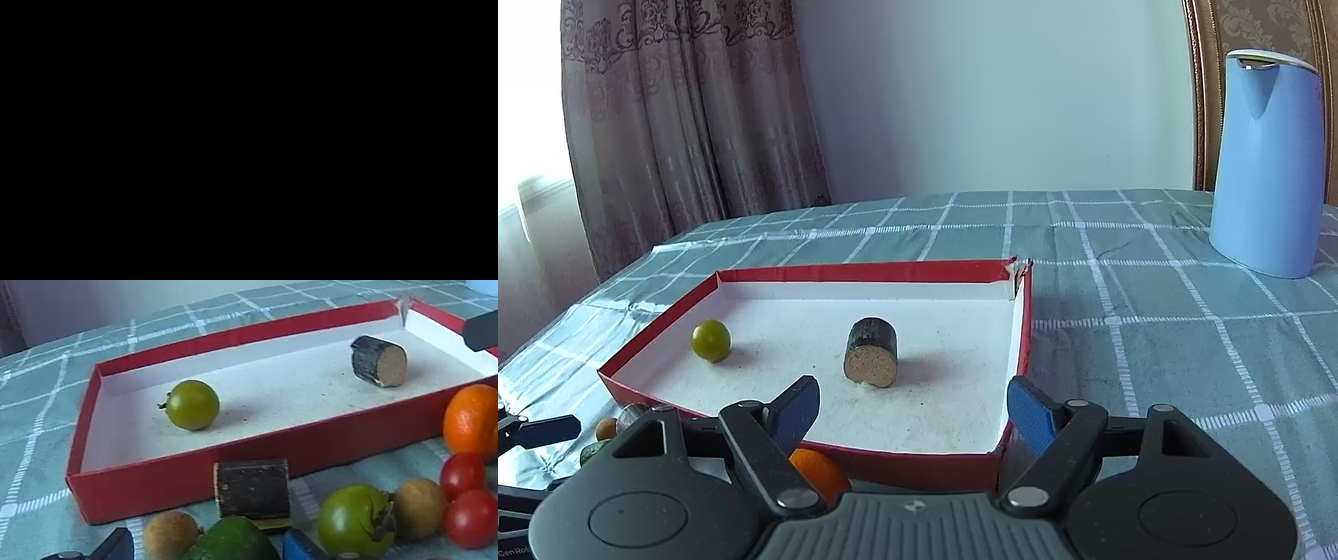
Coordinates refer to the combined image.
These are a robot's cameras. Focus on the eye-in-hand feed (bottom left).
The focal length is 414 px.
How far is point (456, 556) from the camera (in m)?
0.15
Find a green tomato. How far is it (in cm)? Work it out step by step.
Pixel: (193, 405)
Opposite edges: (172, 387), (212, 423)
Span in pixels = √((212 − 172)² + (423 − 387)²) = 54 px
Physical span ≈ 3.6 cm
Distance from the camera = focal length × physical span / span in pixels = 414 × 3.6 / 54 = 27.6 cm
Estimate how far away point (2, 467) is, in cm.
30.2
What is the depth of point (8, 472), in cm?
29.2
